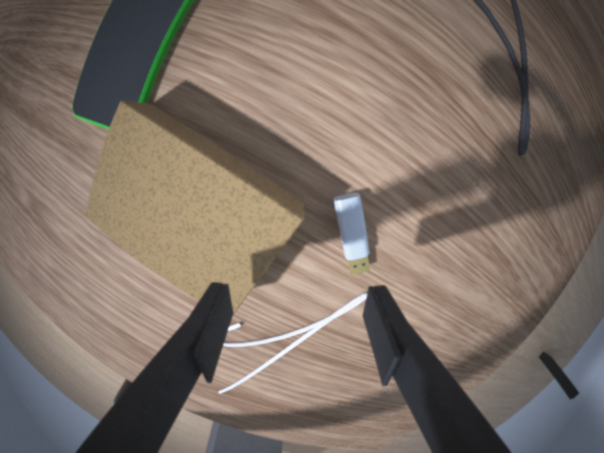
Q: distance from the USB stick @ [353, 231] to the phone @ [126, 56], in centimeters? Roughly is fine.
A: 18 cm.
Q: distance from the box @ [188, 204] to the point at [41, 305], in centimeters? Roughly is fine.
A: 34 cm.
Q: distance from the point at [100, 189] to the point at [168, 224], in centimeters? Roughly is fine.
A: 5 cm.
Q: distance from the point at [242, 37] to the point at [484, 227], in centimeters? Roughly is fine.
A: 20 cm.
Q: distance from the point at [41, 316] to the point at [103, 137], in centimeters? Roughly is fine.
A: 240 cm.
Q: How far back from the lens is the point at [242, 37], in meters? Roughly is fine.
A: 0.10 m.
